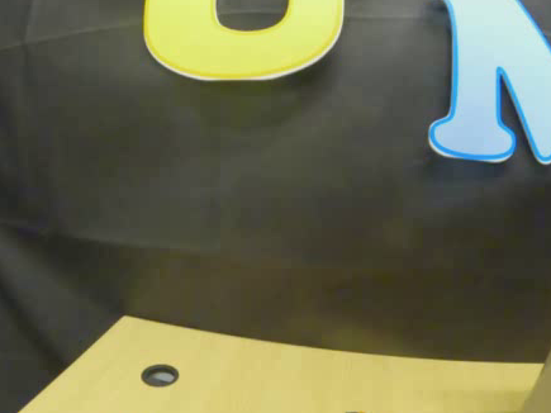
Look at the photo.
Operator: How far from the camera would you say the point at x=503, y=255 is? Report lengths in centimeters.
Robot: About 53.5 centimeters
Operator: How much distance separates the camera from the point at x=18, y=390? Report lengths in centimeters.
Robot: About 74.3 centimeters
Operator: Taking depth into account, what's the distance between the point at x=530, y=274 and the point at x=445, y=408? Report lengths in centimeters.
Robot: About 25.7 centimeters
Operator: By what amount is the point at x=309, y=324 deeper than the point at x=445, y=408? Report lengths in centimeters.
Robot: About 13.0 centimeters
